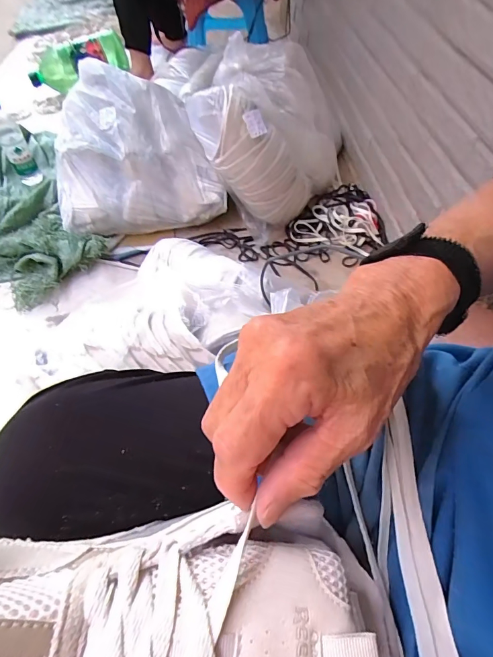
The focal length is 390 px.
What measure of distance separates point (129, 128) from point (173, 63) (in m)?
0.458

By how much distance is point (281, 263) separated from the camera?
0.946 metres

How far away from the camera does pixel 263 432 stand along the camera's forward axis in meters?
0.146

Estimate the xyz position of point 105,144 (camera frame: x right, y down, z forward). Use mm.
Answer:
(-338, -443, 935)

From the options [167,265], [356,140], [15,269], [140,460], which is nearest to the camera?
[140,460]

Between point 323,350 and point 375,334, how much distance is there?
0.030 meters

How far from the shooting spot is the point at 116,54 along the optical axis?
1.533 meters

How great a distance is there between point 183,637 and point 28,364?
2.017 ft

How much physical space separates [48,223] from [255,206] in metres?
0.528

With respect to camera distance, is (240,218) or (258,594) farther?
(240,218)

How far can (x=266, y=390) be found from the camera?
14.6 centimetres

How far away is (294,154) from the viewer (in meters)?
0.935

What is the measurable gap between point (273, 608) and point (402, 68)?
1027 mm

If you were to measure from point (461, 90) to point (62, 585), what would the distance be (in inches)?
32.13

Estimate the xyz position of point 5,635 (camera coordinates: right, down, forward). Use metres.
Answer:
(-0.084, 0.108, 0.136)

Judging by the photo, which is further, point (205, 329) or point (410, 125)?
point (410, 125)

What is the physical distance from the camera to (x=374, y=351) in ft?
0.528

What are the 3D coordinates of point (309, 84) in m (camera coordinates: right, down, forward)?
(0.169, -0.655, 1.047)

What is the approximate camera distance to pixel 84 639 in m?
0.146

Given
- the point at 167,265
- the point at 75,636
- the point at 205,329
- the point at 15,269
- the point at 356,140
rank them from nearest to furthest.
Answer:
1. the point at 75,636
2. the point at 205,329
3. the point at 167,265
4. the point at 15,269
5. the point at 356,140

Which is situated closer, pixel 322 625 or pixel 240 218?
pixel 322 625

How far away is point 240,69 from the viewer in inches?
38.06

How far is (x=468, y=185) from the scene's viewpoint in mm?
648
